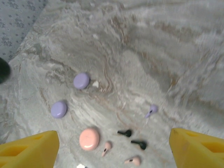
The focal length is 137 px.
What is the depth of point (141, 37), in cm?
38.2
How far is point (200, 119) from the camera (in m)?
0.254
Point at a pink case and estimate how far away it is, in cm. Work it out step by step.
Location: (88, 138)
Endpoints: (89, 128), (89, 150)
Size in the image = 150 - 128 = 22 px
Physical size: about 4.7 cm
Depth = focal length * physical size / size in the image = 137 * 4.7 / 22 = 29.3 cm
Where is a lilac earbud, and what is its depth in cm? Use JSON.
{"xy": [151, 110], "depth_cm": 28.4}
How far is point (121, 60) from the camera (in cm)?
38.1
